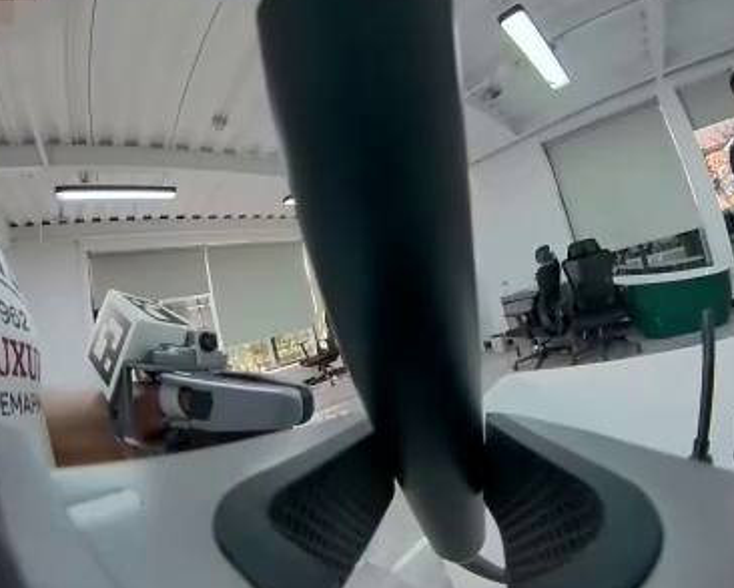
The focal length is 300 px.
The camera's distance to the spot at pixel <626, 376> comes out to 2.8 ft.
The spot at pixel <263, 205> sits 14.8 ft from the camera.
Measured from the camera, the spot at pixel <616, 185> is 8.3 ft away.
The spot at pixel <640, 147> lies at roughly 7.3 ft from the camera.
